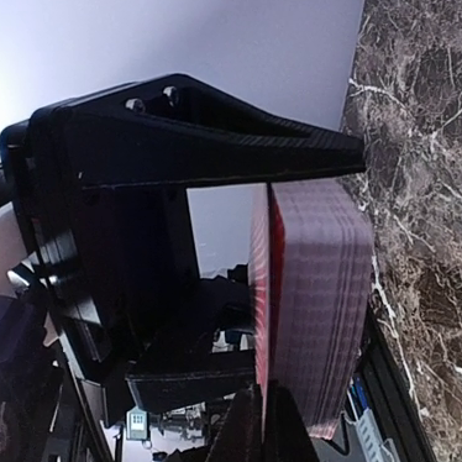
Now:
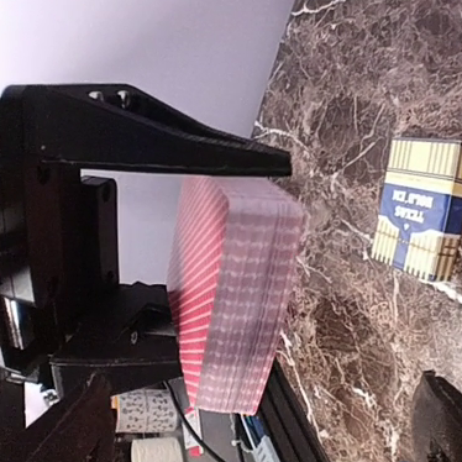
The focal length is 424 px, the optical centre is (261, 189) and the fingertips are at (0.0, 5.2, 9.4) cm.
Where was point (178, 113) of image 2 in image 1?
[237, 102]
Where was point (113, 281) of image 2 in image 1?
[192, 277]
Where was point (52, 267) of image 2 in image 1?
[116, 285]
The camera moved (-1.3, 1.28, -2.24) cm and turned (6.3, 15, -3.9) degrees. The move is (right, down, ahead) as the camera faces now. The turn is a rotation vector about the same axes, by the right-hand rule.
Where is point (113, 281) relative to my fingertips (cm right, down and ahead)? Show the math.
Match in image 1: (192, 277)
Lens distortion: too large to triangulate
Depth by eye ≈ 17.8 cm
Right of the camera ≈ -6.6 cm
Down from the camera ≈ 4.1 cm
From the fingertips = (right, down, depth) - fingertips = (-6.6, 4.1, 17.8) - (0.0, 5.2, 9.4) = (-6.6, -1.1, 8.4) cm
Would the fingertips close on that exact spot? no
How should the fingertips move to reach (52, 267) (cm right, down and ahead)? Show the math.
Match in image 1: (116, 285)
Lens distortion: too large to triangulate
Depth by eye ≈ 12.6 cm
Right of the camera ≈ -6.9 cm
Down from the camera ≈ 2.5 cm
From the fingertips = (right, down, depth) - fingertips = (-6.9, 2.5, 12.6) - (0.0, 5.2, 9.4) = (-6.9, -2.7, 3.2) cm
Would the fingertips close on that exact spot? no
